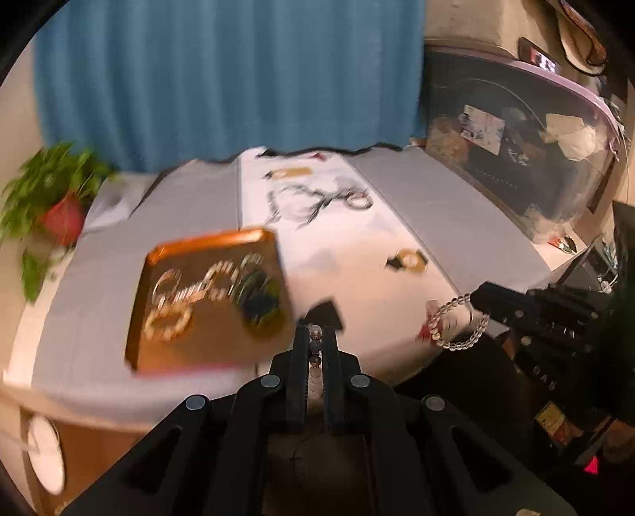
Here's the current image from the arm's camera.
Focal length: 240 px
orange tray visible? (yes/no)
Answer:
Yes
